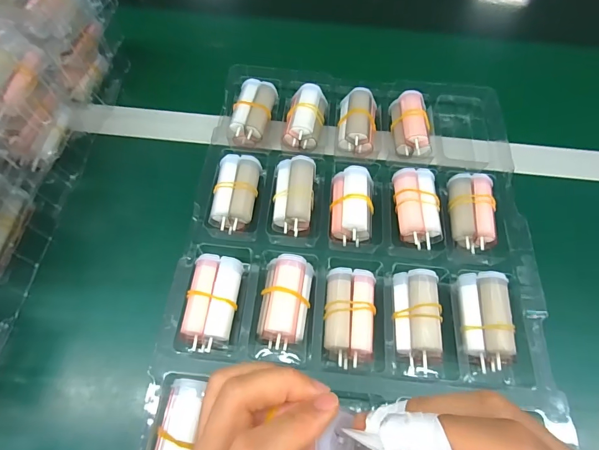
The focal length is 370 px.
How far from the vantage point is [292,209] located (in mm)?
311

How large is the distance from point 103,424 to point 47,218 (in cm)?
18.0

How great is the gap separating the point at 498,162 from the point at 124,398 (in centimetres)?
38.5

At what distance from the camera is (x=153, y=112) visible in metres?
0.42

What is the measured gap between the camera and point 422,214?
12.38 inches

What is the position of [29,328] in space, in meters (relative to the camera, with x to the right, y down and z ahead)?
(-0.212, 0.081, 0.295)

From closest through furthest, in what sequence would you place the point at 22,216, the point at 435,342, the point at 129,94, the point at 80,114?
the point at 435,342 < the point at 22,216 < the point at 80,114 < the point at 129,94

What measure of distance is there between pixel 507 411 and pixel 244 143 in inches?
11.71

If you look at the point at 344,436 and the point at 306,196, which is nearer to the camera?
the point at 344,436

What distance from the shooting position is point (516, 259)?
11.93 inches

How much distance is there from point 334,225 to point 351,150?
89mm

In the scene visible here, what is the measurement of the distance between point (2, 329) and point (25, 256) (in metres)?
0.06

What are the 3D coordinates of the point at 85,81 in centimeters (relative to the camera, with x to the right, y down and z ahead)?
(-22.3, -15.0, 38.7)

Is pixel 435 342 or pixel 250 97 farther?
pixel 250 97

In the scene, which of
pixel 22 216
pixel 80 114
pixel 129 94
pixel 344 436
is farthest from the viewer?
pixel 129 94

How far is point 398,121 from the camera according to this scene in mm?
373

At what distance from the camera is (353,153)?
1.209 ft

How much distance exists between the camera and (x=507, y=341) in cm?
26.5

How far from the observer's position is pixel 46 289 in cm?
31.1

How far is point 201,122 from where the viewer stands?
0.45 m

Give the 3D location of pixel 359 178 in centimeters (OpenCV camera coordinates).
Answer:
(5.3, -4.0, 32.7)

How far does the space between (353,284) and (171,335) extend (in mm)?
136

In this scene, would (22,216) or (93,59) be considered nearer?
(22,216)
